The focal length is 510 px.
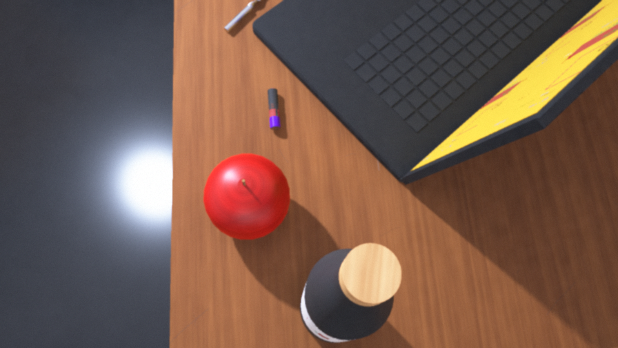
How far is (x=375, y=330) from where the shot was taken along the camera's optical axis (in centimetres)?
33.4

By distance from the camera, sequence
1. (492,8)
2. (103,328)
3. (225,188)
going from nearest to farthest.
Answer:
(225,188) → (492,8) → (103,328)

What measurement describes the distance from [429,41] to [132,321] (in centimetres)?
111.8

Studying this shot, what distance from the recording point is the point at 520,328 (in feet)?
1.561

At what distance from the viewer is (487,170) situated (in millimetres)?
526

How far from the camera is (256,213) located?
0.434 m

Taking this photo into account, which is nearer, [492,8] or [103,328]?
[492,8]

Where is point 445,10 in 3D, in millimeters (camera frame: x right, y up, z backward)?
(153, 185, -575)

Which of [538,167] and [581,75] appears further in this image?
[538,167]

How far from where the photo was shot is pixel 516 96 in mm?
421

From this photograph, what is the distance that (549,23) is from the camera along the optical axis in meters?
0.575

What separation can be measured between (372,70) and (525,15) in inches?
7.56

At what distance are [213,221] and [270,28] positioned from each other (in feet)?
0.756

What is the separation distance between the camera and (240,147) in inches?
20.58

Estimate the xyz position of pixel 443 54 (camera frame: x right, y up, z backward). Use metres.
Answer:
(0.147, 0.130, -0.555)

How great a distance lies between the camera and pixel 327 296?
31.1 centimetres

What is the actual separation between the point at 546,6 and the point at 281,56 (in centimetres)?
30.9

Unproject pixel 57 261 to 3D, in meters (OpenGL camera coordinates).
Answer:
(-0.681, -0.236, -1.383)

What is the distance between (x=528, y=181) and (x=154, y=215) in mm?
1131

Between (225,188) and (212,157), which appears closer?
(225,188)

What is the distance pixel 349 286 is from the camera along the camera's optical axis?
253mm

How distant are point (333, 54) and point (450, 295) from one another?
27.4 centimetres

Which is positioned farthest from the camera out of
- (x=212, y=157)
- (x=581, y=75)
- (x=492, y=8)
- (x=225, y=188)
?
(x=492, y=8)
